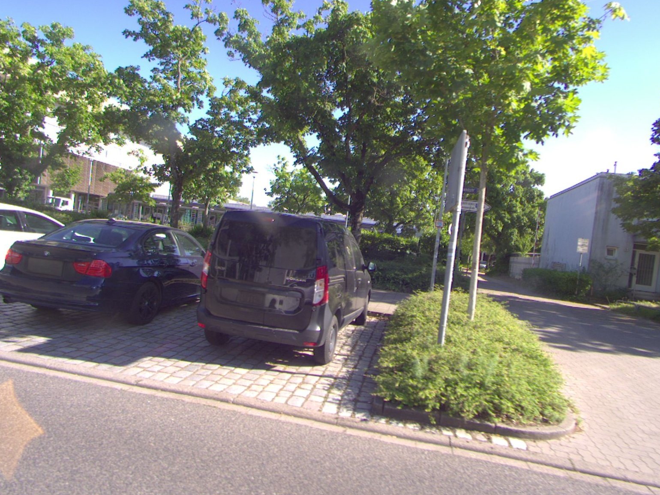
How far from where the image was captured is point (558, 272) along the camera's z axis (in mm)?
22491

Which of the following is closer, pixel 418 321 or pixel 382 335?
pixel 418 321

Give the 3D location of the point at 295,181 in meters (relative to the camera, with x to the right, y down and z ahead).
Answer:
(-2.79, -5.07, 34.47)

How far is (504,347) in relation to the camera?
502 centimetres

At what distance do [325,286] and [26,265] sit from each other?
3945mm

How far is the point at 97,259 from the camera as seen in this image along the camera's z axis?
562cm

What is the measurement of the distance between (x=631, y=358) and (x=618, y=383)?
7.24ft

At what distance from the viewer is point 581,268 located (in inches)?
882

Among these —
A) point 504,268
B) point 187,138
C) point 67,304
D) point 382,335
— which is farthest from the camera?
point 504,268

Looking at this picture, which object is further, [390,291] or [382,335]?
[390,291]

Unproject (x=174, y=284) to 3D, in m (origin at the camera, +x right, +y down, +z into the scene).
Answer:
(-2.48, 0.57, 6.90)

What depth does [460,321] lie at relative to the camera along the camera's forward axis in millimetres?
5860

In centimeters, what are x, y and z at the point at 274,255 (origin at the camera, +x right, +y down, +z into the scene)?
(-65, 9, 498)

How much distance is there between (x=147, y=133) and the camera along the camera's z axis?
51.8ft

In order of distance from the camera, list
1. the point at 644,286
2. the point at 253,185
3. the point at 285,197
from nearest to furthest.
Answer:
the point at 644,286 < the point at 253,185 < the point at 285,197

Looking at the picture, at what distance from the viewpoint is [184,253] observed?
24.5 feet

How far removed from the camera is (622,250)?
21.3 meters

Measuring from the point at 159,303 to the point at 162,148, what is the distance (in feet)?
43.6

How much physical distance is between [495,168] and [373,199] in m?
25.8

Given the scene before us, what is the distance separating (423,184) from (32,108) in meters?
16.3

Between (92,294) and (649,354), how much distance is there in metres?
9.72

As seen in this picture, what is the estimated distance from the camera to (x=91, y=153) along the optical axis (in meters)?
22.8

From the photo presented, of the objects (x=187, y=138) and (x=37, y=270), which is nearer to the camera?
(x=37, y=270)
